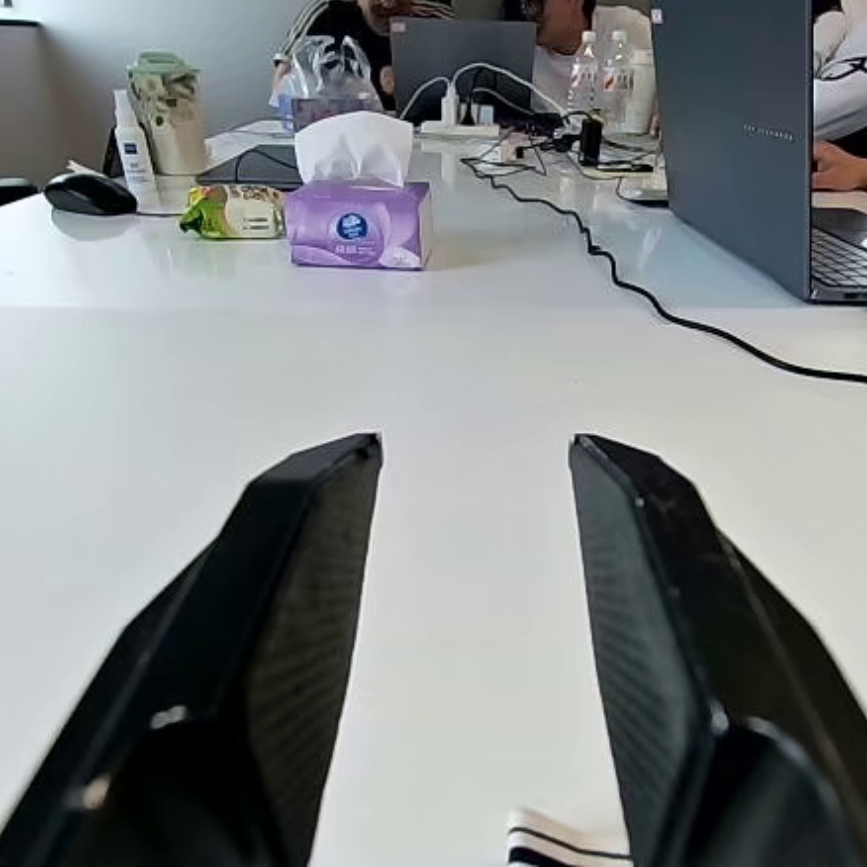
Give your best guess for how wide the purple tissue box seen at x=341, y=224 is. Measure in mm.
71
What is the longest dimension of the purple tissue box seen at x=341, y=224? Measure in mm.
132
What's the z-distance of the purple tissue box seen at x=341, y=224 from the camera? Measure in mm.
547
